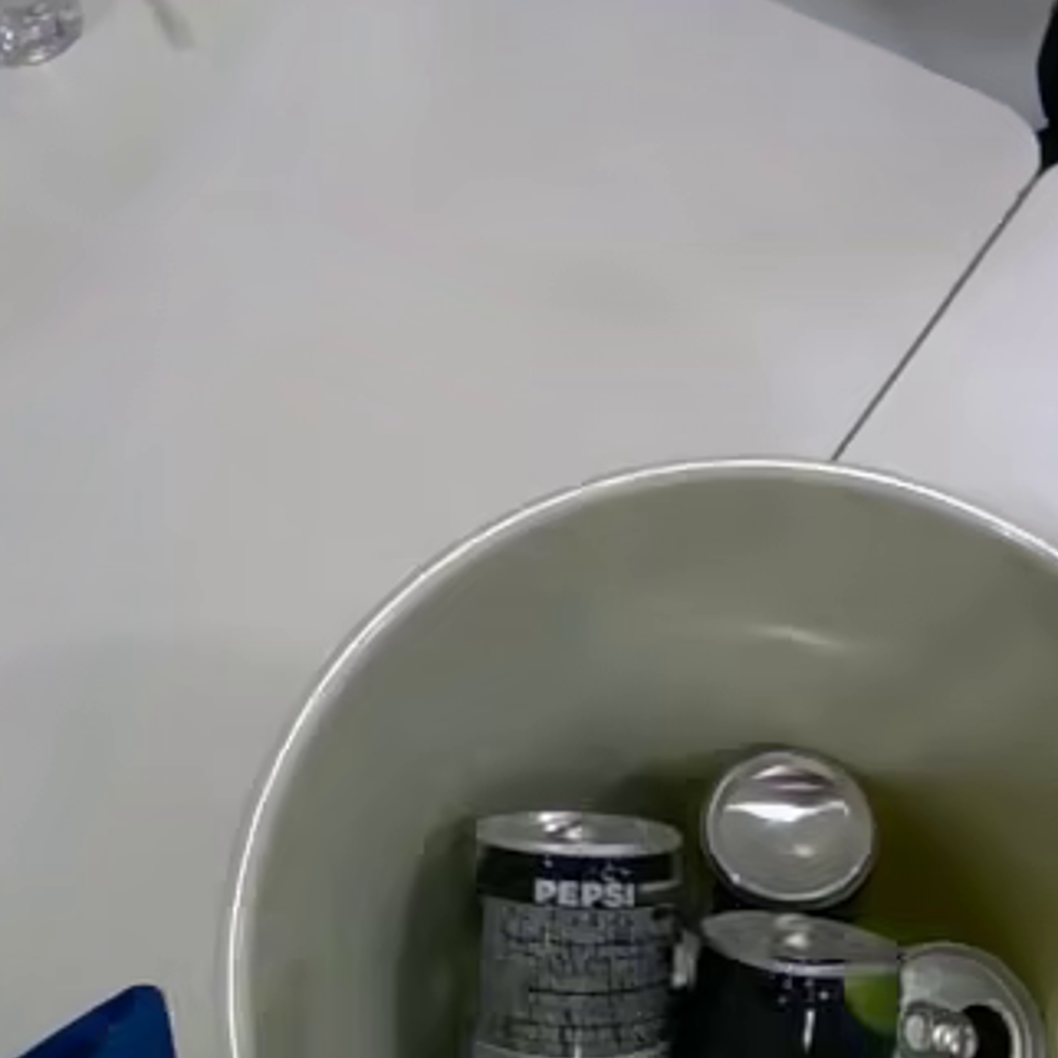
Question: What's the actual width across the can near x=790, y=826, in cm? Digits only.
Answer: 4.8

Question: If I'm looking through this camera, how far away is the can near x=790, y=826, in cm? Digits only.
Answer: 36.1

